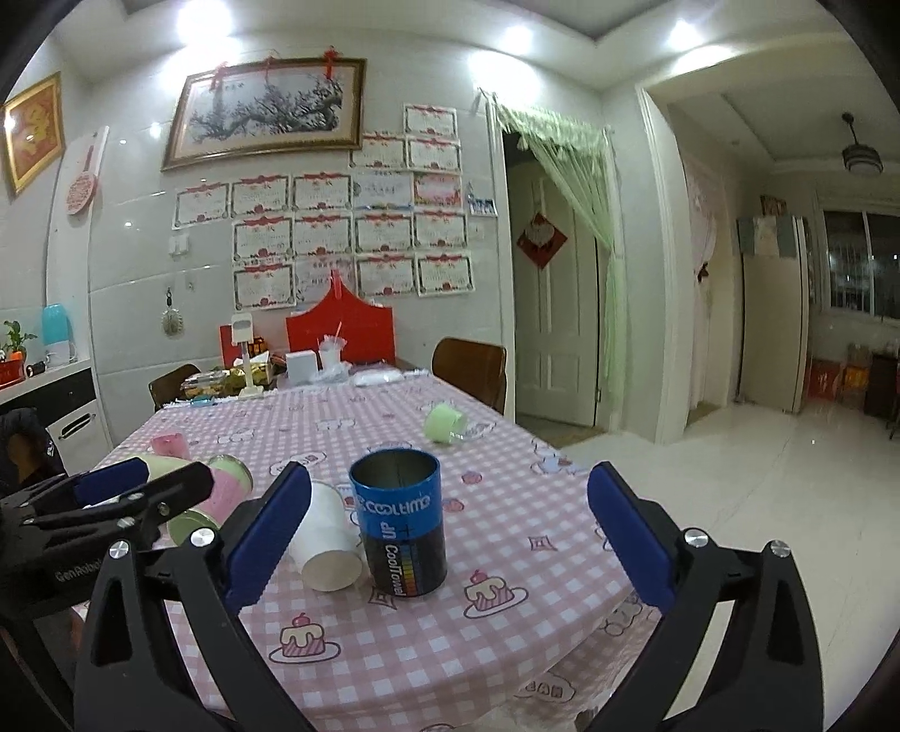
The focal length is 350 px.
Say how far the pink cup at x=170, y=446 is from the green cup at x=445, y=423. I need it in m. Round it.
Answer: Looks like 0.42 m.
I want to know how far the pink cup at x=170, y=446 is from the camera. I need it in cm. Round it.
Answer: Close to 38 cm.
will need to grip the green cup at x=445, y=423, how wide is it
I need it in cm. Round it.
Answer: My estimate is 6 cm.
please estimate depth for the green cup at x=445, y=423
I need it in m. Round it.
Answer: It's 0.52 m away.
